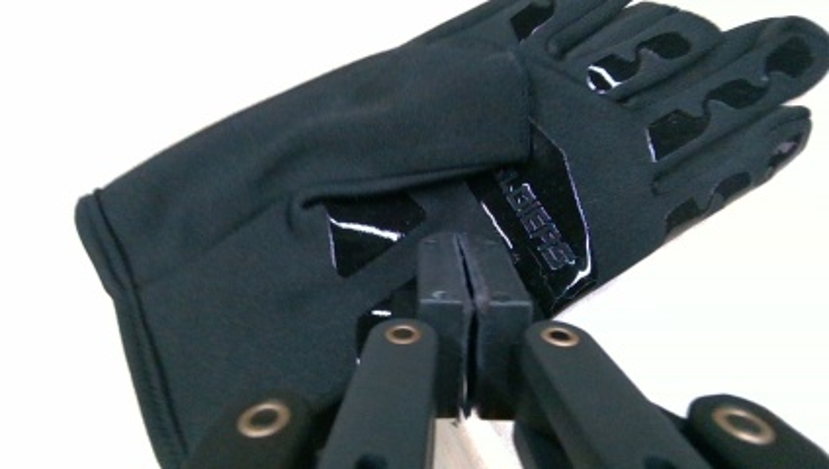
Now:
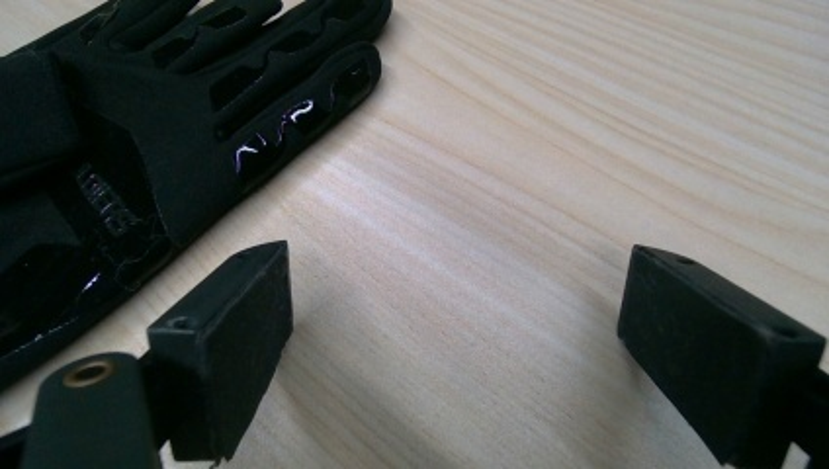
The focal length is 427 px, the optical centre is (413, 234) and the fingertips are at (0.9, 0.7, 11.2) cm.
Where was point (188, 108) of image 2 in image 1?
[626, 145]
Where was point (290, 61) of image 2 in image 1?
[732, 119]
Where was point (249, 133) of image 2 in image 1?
[683, 194]
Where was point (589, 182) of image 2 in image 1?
out of view
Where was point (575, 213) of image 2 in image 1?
out of view
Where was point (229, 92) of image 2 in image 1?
[664, 138]
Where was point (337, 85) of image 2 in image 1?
[771, 157]
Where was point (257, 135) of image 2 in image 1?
[690, 199]
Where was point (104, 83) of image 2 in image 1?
[546, 91]
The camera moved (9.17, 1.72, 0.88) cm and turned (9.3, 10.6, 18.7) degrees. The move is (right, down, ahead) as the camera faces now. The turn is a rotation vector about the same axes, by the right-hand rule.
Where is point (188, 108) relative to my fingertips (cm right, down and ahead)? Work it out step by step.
Same point in image 1: (626, 145)
Lens distortion: small
Without the rotation = (626, 145) rotated by (-9.3, -10.6, -18.7) degrees = (507, 173)
Disparity in x = 507 - 188 = 319 px
Pixels from centre = 507 - 413 = 94 px
Depth = (focal length × move right - pixels from centre × move ahead) / disparity = (427 × 9.17 - 94 × 0.88) / 319 = (3915.59 - 82.72) / 319 = 3832.87 / 319 = 12.0 cm
Right of the camera = (x - centre x) × depth / focal length = (188 - 413) × 12.0 / 427 = -6.3 cm
Down from the camera = (y - centre y) × depth / focal length = (108 - 234) × 12.0 / 427 = -3.5 cm
Offset = (right, down, depth) - fingertips = (-6.3, -3.5, 12.0) - (0.9, 0.7, 11.2) = (-7.2, -4.2, 0.8) cm
Between the fingers? no
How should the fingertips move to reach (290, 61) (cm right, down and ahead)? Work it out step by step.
Same point in image 1: (732, 119)
Lens distortion: small
Without the rotation = (732, 119) rotated by (-9.3, -10.6, -18.7) degrees = (580, 127)
Disparity in x = 580 - 290 = 290 px
Pixels from centre = 580 - 413 = 167 px
Depth = (focal length × move right - pixels from centre × move ahead) / disparity = (427 × 9.17 - 167 × 0.88) / 290 = (3915.59 - 146.96) / 290 = 3768.63 / 290 = 13.0 cm
Right of the camera = (x - centre x) × depth / focal length = (290 - 413) × 13.0 / 427 = -3.7 cm
Down from the camera = (y - centre y) × depth / focal length = (61 - 234) × 13.0 / 427 = -5.3 cm
Offset = (right, down, depth) - fingertips = (-3.7, -5.3, 13.0) - (0.9, 0.7, 11.2) = (-4.6, -6.0, 1.8) cm
Between the fingers? no
